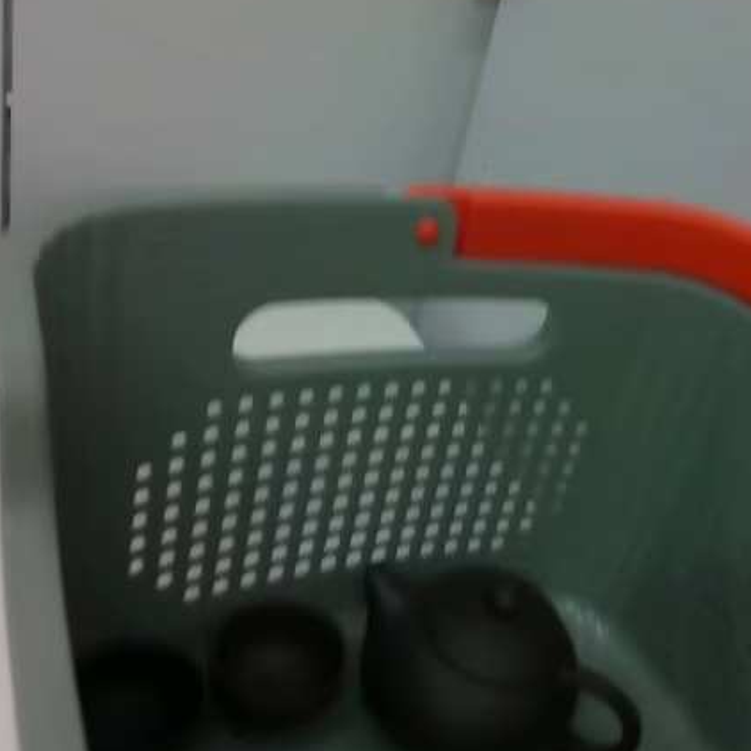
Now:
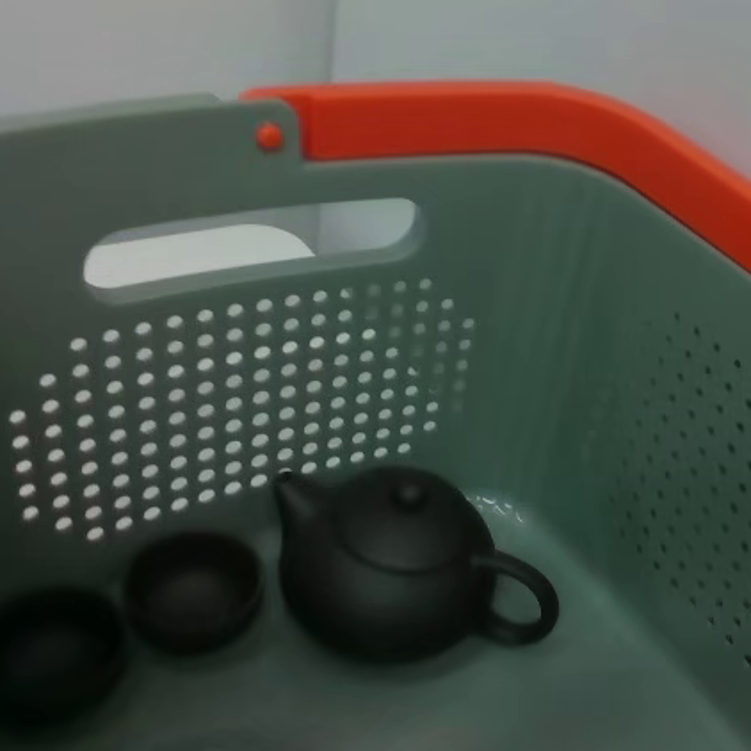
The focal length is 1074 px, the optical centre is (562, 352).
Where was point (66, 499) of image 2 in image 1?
[172, 556]
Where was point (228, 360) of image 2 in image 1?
[348, 438]
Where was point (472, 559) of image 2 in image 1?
[559, 675]
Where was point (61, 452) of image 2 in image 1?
[177, 511]
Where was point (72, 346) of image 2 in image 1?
[208, 409]
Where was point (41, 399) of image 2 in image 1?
[170, 457]
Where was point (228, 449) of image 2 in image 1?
[331, 524]
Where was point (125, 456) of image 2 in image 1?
[234, 521]
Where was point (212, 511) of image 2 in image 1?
[304, 584]
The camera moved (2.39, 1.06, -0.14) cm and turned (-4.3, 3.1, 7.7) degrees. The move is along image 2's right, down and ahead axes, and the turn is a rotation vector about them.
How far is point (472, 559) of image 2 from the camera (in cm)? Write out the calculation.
In image 1: (559, 675)
Lens distortion: small
With the camera's turn undone = (559, 675) rotated by (4.3, -3.1, -7.7) degrees = (539, 591)
Shift in x = 539 - 472 = 67 px
Pixels from centre = 539 - 562 = -23 px
Depth = (focal length * move right - pixels from centre * move ahead) / shift = (1074 * 2.39 - (-23) * (-0.14)) / 67 = (2566.86 - 3.22) / 67 = 2563.64 / 67 = 38.3 cm
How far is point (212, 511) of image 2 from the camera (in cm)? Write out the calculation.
In image 1: (304, 584)
Lens distortion: small
With the camera's turn undone = (304, 584) rotated by (4.3, -3.1, -7.7) degrees = (274, 540)
Shift in x = 274 - 212 = 62 px
Pixels from centre = 274 - 562 = -288 px
Depth = (focal length * move right - pixels from centre * move ahead) / shift = (1074 * 2.39 - (-288) * (-0.14)) / 62 = (2566.86 - 40.32) / 62 = 2526.54 / 62 = 40.8 cm
